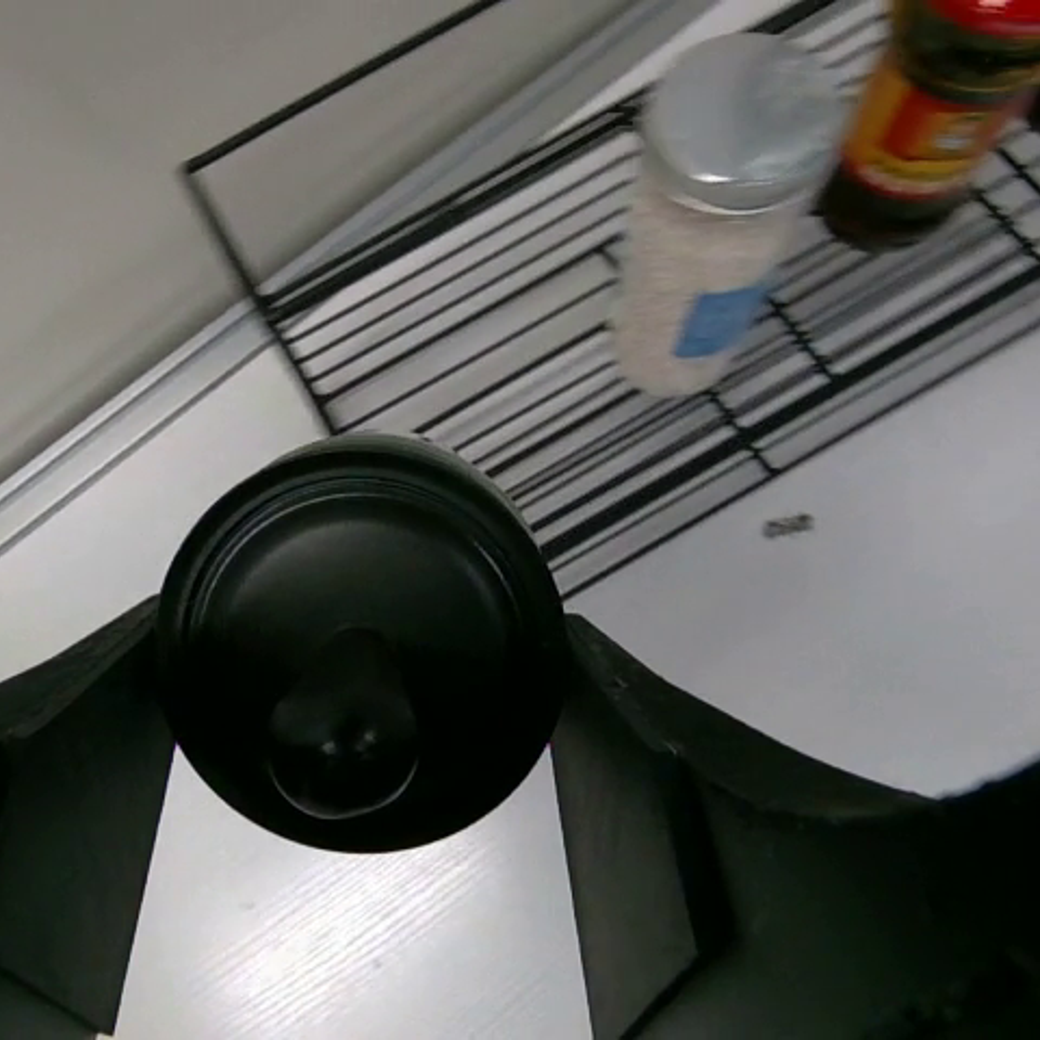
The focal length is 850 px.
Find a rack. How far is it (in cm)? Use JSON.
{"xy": [453, 330], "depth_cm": 56.9}
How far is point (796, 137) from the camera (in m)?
0.250
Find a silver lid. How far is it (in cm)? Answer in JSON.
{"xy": [742, 118], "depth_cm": 25.2}
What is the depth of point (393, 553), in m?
0.118
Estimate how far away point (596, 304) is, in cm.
56.0
